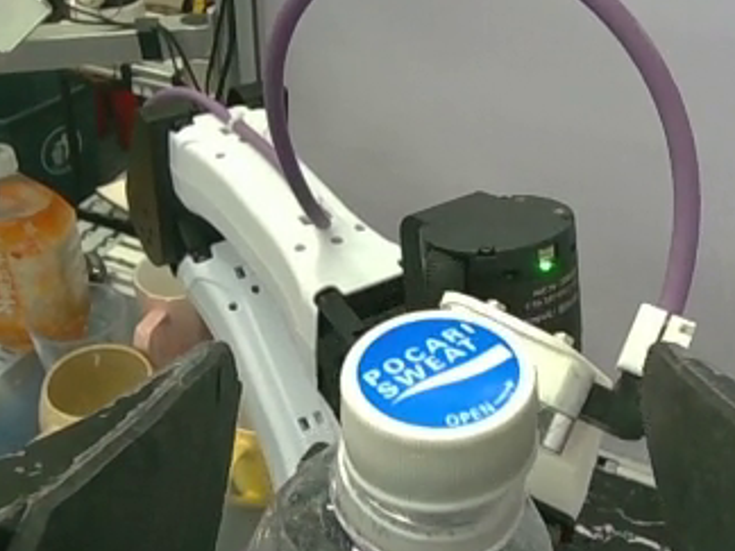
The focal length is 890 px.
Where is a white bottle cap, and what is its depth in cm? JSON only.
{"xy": [441, 407], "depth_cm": 12.4}
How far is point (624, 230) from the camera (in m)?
0.733
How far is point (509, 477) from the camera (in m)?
0.128
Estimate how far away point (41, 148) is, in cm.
227.6
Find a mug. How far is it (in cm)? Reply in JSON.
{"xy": [169, 332], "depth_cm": 77.6}
